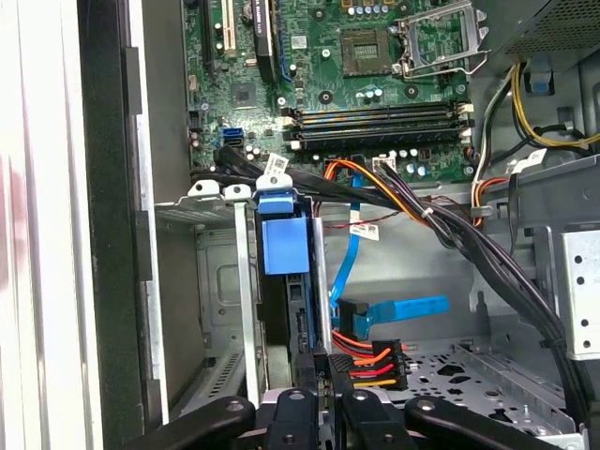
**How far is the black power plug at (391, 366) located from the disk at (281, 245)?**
Approx. 0.080 meters.

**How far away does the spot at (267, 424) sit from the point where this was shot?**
Approx. 0.107 meters.

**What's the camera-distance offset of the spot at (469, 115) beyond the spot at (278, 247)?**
Approx. 0.138 meters.

